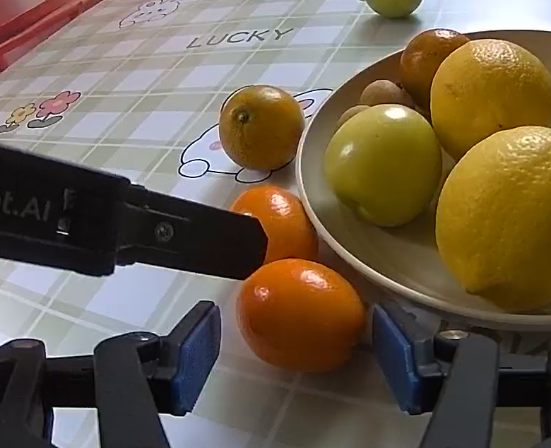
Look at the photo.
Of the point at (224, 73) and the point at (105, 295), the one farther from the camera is the point at (224, 73).
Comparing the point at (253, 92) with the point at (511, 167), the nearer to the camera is the point at (511, 167).
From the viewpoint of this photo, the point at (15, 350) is 8 cm away.
